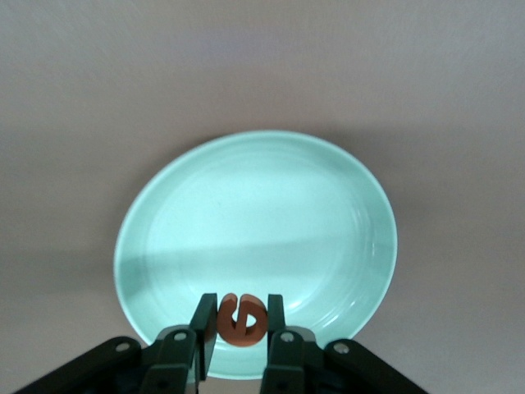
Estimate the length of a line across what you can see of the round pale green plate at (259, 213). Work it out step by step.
Actual size ≈ 18.9 cm
Edges: (119, 235), (396, 239)
Size in pixels = √((396 - 119)² + (239 - 235)²) = 277 px
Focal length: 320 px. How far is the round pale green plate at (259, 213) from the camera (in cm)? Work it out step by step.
Depth = focal length · actual size / size in pixels = 320 · 18.9 / 277 = 21.8 cm
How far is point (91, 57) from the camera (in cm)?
18.4
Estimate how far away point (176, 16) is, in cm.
18.3
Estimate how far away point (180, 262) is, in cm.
22.9
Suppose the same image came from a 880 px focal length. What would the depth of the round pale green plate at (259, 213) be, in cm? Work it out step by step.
Depth = focal length · actual size / size in pixels = 880 · 18.9 / 277 = 60.0 cm
